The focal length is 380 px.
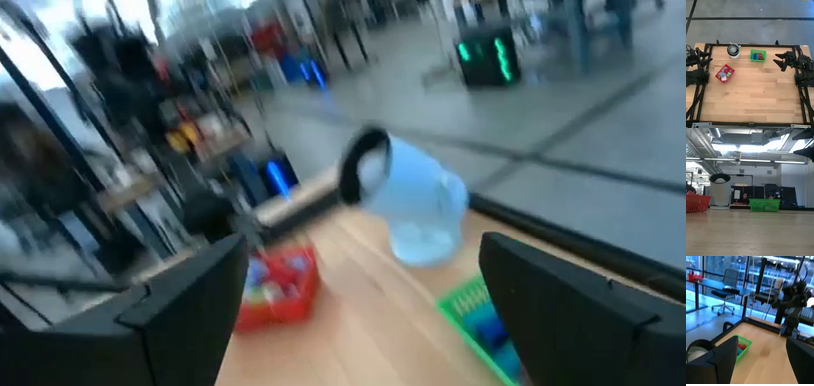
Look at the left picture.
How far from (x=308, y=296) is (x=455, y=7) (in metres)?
4.091

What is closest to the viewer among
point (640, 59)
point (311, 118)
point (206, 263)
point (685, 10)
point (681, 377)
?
point (681, 377)

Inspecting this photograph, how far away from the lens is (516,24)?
126.38 inches

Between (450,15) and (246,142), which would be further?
(450,15)

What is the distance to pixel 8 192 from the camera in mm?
1958

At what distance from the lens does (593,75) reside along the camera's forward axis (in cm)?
289.6

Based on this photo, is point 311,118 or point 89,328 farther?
point 311,118

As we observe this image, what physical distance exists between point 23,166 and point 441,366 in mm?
2453

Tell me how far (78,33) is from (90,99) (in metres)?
0.117

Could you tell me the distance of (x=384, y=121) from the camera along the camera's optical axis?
3.870 meters

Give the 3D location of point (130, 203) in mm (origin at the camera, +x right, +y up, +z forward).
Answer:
(-1014, -46, 1749)

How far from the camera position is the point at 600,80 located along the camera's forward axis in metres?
2.788

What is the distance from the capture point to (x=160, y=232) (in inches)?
71.33

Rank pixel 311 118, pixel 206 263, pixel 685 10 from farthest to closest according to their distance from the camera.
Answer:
pixel 311 118, pixel 685 10, pixel 206 263

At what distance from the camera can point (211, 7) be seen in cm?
559.0

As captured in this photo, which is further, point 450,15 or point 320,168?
point 450,15

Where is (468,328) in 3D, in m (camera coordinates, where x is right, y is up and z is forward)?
(0.121, -0.131, 0.366)

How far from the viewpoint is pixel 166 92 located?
20.33 inches

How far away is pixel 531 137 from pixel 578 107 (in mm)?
447

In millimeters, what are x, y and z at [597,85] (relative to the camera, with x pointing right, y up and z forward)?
(1840, 775, 2724)

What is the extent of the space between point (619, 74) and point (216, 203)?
10.458ft

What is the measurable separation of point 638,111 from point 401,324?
2.540 meters

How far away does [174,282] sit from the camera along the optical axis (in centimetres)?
7.3
